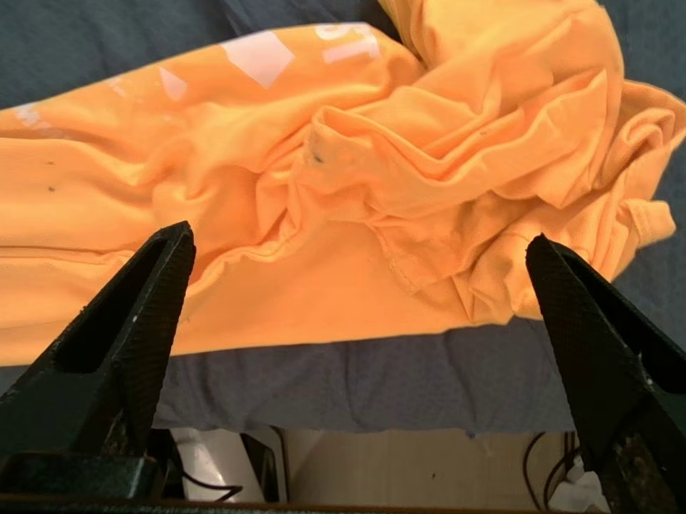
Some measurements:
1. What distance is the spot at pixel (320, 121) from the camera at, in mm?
Close to 184 millimeters.
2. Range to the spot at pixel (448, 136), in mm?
Looks like 195 millimeters.
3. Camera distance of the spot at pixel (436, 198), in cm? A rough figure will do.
I'd estimate 20 centimeters.
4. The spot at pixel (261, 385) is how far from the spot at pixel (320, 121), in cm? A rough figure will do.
Around 16 centimeters.
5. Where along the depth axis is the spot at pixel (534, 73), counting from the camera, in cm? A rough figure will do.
Depth: 20 centimeters.
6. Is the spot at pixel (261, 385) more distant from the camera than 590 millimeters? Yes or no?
no
